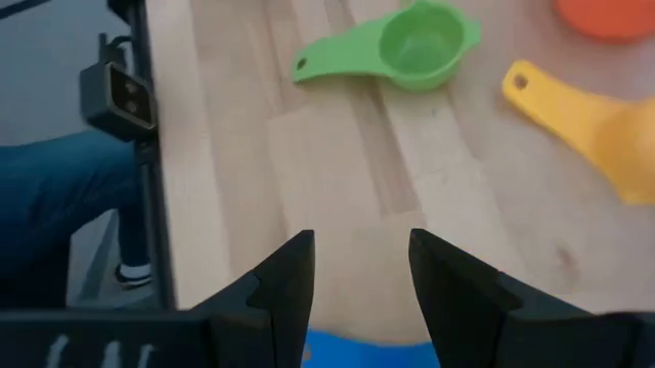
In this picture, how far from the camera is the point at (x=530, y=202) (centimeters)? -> approx. 21.1 cm
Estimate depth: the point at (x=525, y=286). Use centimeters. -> approx. 6.7 cm
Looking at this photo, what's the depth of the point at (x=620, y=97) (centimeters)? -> approx. 21.7 cm
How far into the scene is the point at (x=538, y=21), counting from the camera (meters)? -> approx. 0.242 m
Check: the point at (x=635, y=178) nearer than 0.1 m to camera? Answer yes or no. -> no
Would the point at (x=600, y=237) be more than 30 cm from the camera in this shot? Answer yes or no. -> no
